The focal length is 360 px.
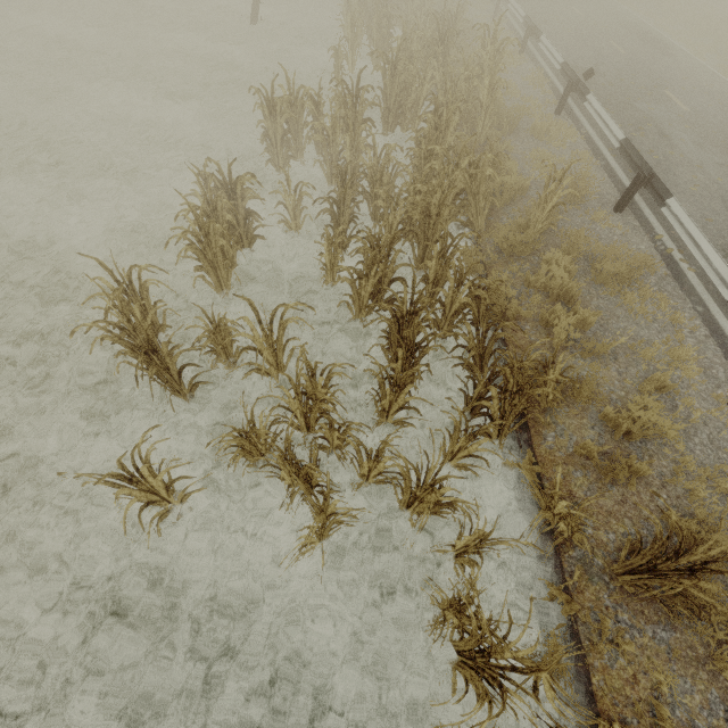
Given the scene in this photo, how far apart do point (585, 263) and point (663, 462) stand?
158 inches

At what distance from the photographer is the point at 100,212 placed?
25.1ft

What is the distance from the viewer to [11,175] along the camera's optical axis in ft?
26.6

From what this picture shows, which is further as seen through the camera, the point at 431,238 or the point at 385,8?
the point at 385,8

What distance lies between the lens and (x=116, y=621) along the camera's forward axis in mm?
3945

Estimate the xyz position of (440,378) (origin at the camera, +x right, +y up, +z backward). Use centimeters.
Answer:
(125, -23, -594)

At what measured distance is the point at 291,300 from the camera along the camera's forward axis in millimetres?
6660

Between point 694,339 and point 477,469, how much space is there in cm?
456

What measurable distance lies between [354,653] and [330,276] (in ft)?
17.7

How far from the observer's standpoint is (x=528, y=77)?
492 inches

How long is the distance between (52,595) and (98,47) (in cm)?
1670

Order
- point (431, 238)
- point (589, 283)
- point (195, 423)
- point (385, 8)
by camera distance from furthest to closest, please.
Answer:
point (385, 8) > point (589, 283) > point (431, 238) > point (195, 423)

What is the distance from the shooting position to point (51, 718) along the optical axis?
3.51 m

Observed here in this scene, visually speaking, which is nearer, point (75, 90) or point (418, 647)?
point (418, 647)

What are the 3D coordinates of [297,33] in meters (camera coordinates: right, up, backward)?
(-2.66, 13.20, -14.54)

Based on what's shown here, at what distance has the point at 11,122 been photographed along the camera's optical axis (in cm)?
933

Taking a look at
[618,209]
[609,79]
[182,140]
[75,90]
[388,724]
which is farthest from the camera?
[609,79]

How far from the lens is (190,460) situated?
16.2ft

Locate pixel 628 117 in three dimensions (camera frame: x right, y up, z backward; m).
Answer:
(7.83, 7.29, -10.78)

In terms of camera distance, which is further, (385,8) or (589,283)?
(385,8)

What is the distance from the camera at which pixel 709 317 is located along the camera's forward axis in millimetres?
6375

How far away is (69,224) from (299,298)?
5091 mm

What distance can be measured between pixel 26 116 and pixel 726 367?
54.0 ft
